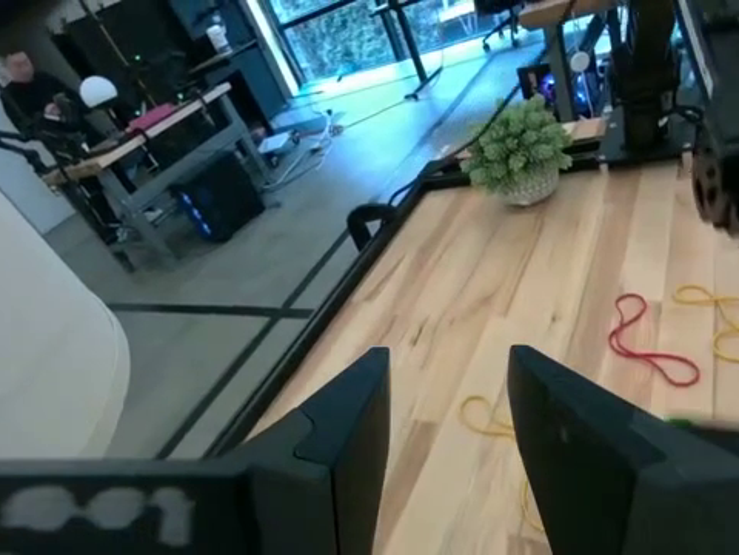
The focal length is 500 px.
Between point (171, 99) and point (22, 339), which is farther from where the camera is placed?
point (171, 99)

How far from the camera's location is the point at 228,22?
449.8 cm

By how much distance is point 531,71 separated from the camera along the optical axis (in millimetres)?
2401

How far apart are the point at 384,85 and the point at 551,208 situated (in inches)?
201.90

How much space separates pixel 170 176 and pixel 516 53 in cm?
329.7

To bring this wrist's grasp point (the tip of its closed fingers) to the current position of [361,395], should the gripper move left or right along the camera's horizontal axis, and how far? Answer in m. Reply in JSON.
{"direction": "left", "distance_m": 0.020}

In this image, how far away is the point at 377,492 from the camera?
0.09 metres

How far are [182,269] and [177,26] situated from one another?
2.05 meters

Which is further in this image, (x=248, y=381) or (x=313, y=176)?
(x=313, y=176)

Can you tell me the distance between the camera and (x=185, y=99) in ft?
12.59

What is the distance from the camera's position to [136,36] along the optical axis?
3890 mm

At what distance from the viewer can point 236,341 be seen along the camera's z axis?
2.49m

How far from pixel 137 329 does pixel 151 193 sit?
1.02 metres

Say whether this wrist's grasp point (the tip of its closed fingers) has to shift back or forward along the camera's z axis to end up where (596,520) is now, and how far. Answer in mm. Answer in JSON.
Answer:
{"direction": "back", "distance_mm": 42}

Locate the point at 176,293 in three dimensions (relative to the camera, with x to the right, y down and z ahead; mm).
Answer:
(-1216, 104, 3254)

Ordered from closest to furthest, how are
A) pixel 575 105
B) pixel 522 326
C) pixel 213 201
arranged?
pixel 522 326, pixel 575 105, pixel 213 201

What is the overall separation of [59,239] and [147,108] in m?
2.28

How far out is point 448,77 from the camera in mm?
4870

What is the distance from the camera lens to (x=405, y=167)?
3.44 metres

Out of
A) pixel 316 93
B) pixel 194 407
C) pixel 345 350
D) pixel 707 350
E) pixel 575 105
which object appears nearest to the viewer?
pixel 707 350

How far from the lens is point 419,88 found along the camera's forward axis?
4.82 meters

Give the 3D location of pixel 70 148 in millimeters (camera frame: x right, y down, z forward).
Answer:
(-2003, -863, 3497)

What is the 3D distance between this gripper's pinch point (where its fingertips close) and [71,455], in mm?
203

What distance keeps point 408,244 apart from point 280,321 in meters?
1.78

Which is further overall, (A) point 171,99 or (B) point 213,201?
(A) point 171,99

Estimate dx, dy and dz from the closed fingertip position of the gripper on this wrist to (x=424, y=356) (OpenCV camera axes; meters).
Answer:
(0.043, 0.068, 0.442)

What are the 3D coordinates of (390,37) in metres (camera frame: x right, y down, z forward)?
(0.219, -2.438, 5.083)
